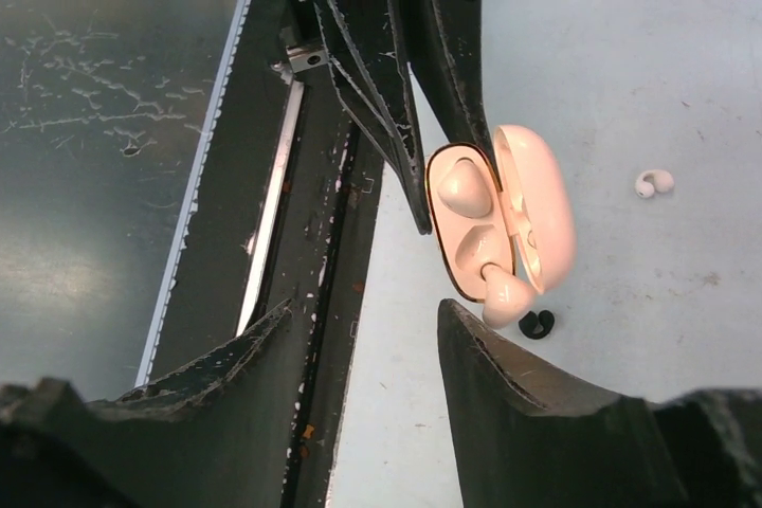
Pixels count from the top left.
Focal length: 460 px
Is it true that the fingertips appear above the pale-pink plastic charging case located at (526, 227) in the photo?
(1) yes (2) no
2
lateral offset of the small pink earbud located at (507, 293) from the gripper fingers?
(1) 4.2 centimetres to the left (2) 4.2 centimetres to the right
2
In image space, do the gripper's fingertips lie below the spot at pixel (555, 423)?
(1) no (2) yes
1
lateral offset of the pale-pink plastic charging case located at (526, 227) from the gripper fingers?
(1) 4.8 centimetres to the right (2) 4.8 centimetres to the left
1
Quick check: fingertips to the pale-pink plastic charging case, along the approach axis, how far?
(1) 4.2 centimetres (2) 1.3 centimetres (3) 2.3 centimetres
2
